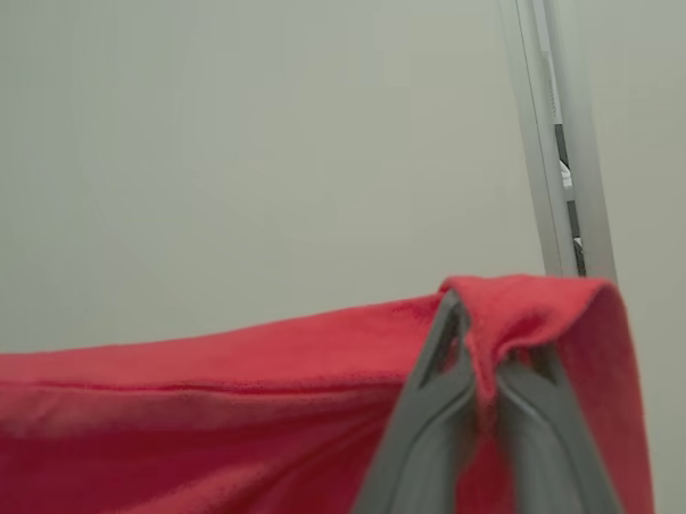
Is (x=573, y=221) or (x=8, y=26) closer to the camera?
(x=573, y=221)

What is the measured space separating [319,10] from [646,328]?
555 millimetres

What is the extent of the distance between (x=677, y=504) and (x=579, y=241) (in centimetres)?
31.4

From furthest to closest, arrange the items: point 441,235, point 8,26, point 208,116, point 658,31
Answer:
1. point 8,26
2. point 208,116
3. point 441,235
4. point 658,31

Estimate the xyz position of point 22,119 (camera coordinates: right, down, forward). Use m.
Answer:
(-0.485, -0.214, 0.998)

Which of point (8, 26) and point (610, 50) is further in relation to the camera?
point (8, 26)

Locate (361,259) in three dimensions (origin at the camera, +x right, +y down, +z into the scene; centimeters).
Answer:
(2.4, 0.2, 72.4)

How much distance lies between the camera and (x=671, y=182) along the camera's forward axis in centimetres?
53.6

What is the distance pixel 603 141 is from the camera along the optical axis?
57.1cm

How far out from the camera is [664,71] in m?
0.532

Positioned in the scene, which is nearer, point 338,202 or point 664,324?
point 664,324

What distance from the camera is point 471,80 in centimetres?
64.0

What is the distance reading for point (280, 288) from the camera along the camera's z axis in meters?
0.784

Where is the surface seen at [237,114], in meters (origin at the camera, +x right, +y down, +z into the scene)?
(-0.136, -0.191, 0.799)

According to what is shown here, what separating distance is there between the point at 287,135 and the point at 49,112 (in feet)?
1.387

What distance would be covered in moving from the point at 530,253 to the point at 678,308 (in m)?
0.174

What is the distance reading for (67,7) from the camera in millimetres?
935

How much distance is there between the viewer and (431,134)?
0.668 metres

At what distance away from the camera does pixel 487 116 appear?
634 millimetres

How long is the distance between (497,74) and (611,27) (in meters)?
0.135

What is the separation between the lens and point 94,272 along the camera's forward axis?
93.9cm

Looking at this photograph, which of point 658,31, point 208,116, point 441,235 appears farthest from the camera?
point 208,116

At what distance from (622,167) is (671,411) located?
0.903ft
